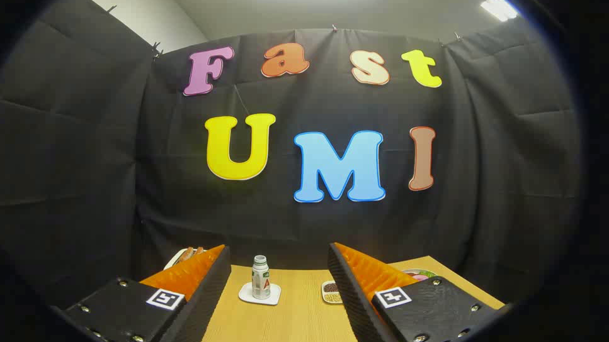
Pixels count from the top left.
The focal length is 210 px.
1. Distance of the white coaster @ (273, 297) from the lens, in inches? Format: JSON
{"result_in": 22.4}
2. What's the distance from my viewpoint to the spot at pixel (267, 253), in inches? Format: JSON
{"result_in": 32.8}
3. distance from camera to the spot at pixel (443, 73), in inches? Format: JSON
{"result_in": 32.2}
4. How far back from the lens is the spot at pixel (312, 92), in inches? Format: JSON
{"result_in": 32.7}
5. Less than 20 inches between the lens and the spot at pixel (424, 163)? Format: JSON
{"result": false}
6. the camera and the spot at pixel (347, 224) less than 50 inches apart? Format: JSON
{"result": true}
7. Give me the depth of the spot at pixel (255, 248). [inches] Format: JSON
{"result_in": 32.8}
